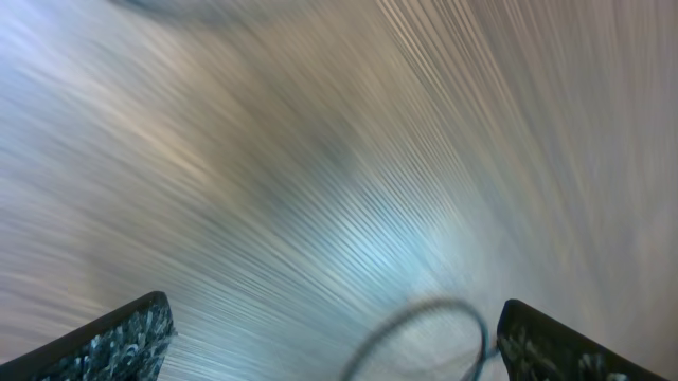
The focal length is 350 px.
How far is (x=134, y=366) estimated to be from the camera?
0.08 metres

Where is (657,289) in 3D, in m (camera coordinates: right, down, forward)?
(0.356, 0.110, 0.381)

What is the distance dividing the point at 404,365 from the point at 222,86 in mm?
221

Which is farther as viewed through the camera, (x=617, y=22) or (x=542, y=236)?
(x=542, y=236)

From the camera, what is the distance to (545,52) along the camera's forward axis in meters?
0.17

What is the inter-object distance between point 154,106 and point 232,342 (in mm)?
120

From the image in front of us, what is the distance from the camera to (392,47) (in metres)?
0.14

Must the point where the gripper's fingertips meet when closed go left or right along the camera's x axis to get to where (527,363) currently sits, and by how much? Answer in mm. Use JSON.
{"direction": "right", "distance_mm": 46}

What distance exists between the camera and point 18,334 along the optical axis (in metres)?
0.13

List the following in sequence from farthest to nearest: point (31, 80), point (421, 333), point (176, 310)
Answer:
point (421, 333)
point (176, 310)
point (31, 80)

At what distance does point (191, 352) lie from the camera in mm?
165

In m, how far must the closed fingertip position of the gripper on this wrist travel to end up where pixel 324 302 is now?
0.09

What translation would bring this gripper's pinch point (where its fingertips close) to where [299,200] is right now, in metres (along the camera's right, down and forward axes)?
(-0.017, -0.030, 0.057)

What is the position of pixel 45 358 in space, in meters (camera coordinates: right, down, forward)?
(-0.050, 0.029, 0.058)

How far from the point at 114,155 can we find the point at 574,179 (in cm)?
25.9

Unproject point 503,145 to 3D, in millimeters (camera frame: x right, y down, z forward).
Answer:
(90, -25, 188)

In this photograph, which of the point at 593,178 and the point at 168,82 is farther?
the point at 593,178

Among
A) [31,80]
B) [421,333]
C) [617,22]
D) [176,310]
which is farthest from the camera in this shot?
[421,333]

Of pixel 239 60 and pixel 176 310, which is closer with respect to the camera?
pixel 239 60

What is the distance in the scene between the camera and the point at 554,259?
264 millimetres

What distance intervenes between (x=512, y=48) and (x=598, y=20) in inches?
2.25

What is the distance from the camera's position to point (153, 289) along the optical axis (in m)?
0.14

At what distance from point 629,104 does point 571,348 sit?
0.725 ft

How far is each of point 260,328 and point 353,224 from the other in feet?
0.23

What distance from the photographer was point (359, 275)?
18.7 centimetres

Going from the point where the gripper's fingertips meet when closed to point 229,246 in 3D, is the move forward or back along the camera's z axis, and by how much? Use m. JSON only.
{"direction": "forward", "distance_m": 0.053}

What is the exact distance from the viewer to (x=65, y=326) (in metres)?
0.14
